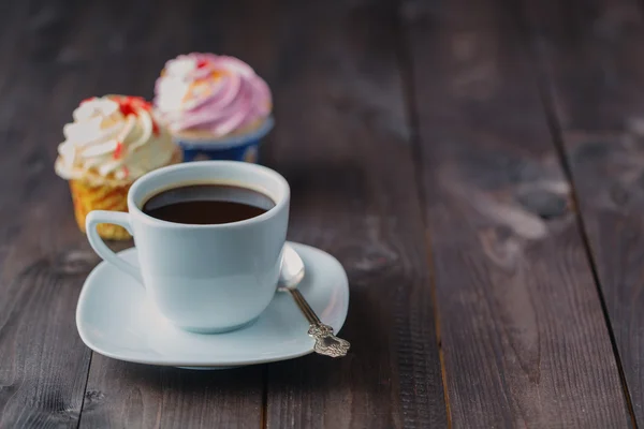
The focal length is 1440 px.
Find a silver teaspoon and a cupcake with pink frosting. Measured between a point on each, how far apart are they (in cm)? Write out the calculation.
Silver teaspoon: at (310, 315), depth ≈ 76.2 cm
Cupcake with pink frosting: at (214, 106), depth ≈ 94.5 cm
Difference across the image ≈ 14.0 cm
Depth difference = 94.5 - 76.2 = 18.3 cm
Total distance = sqrt(difference across the image^2 + depth difference^2) = sqrt(14.0^2 + 18.3^2) = 23.0 cm
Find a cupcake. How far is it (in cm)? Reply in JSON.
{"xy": [111, 154], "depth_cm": 87.2}
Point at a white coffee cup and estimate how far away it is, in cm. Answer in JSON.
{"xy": [204, 253], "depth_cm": 72.2}
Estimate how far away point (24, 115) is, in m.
1.049
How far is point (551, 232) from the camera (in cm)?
90.5
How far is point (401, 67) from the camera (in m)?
1.156
